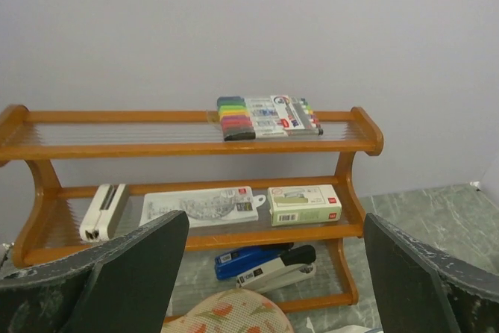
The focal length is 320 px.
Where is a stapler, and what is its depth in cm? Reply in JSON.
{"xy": [103, 216], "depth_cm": 44.8}
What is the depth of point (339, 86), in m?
0.616
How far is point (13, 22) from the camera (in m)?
0.417
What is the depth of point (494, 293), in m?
0.061
